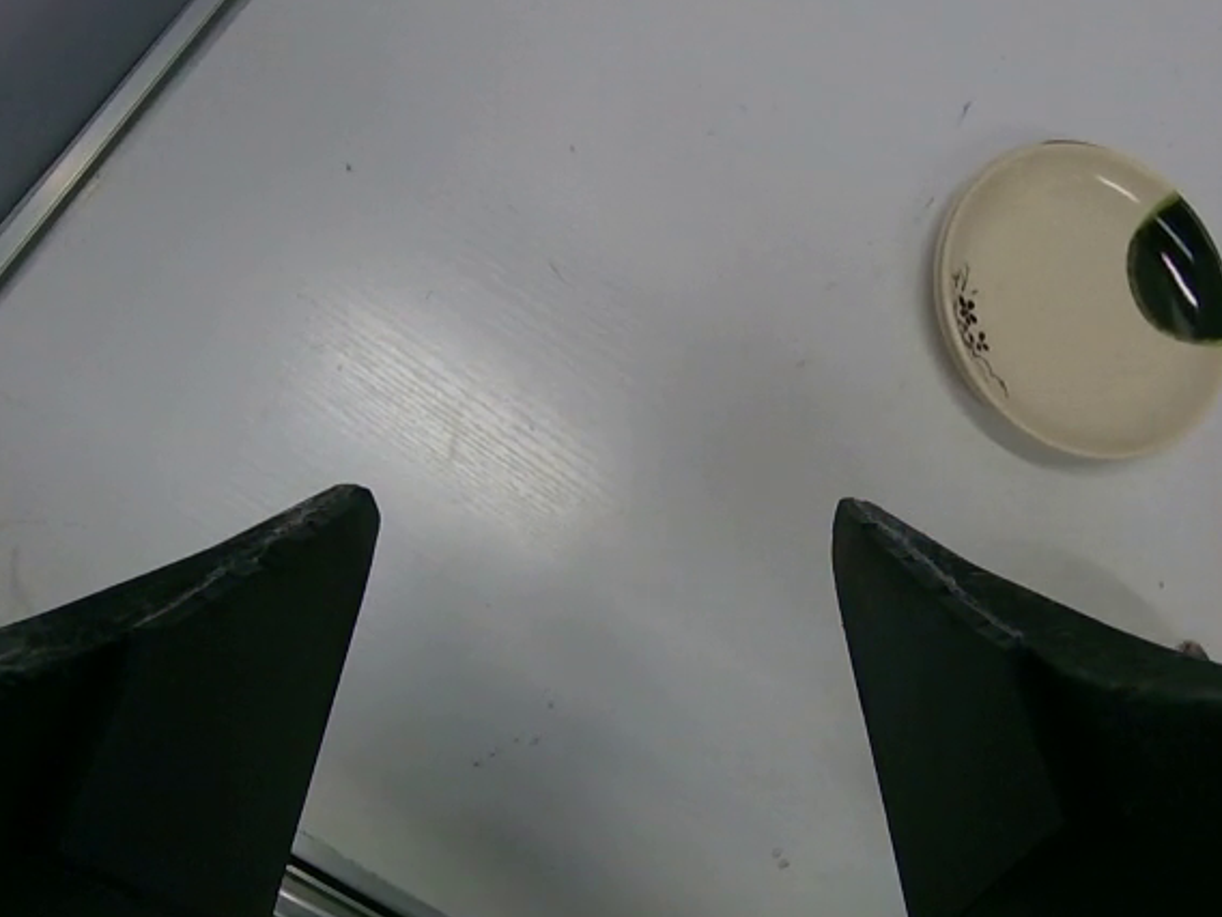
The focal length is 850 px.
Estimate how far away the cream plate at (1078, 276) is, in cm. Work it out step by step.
Actual size ≈ 15.8 cm
Opposite edges: (960, 196), (1210, 400)
Apparent size = √((1210 - 960)² + (400 - 196)²) = 323 px
Depth = focal length · actual size / apparent size = 850 · 15.8 / 323 = 41.6 cm
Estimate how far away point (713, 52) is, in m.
0.39
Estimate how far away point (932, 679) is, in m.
0.10
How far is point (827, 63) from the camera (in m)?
0.40
